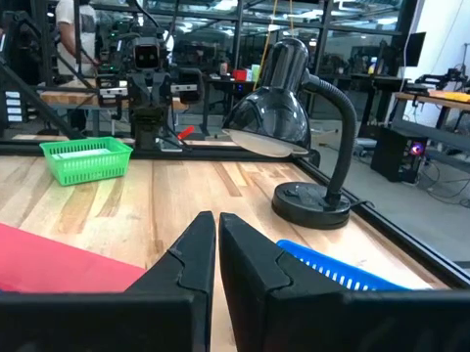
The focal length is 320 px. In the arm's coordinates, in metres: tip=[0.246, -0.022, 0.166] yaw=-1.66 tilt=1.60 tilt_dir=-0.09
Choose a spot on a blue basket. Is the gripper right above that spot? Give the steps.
Blue basket: at (357, 280)
Spot straight below the gripper: below the picture
Gap right in the picture ≈ 0.153 m
Gap up in the picture ≈ 0.157 m
Picture right, in the arm's axes = (cos(yaw), sin(yaw)) = (cos(-1.66), sin(-1.66)) = (-0.089, -0.996)
Picture up, in the arm's axes = (-sin(yaw), cos(yaw)) = (0.996, -0.089)
Move = gap right × picture right + gap up × picture up = 0.153 × (-0.089, -0.996) + 0.157 × (0.996, -0.089) = (0.143, -0.166) m
Target = tip + move = (0.246, -0.022) + (0.143, -0.166) = (0.389, -0.188) m
Distance to move = √(0.143² + (-0.166)²) = 0.219 m
Lined up (within 0.02 m)? 0.219 ≥ 0.02, so no
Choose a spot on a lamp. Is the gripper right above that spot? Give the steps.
Lamp: at (266, 121)
Spot straight below the gripper: below the picture
Gap right in the picture ≈ 0.091 m
Gap up in the picture ≈ 0.332 m
Picture right, in the arm's axes = (cos(yaw), sin(yaw)) = (cos(-1.66), sin(-1.66)) = (-0.089, -0.996)
Picture up, in the arm's axes = (-sin(yaw), cos(yaw)) = (0.996, -0.089)
Move = gap right × picture right + gap up × picture up = 0.091 × (-0.089, -0.996) + 0.332 × (0.996, -0.089) = (0.323, -0.120) m
Target = tip + move = (0.246, -0.022) + (0.323, -0.120) = (0.569, -0.142) m
Distance to move = √(0.323² + (-0.120)²) = 0.345 m
Lined up (within 0.02 m)? 0.345 ≥ 0.02, so no
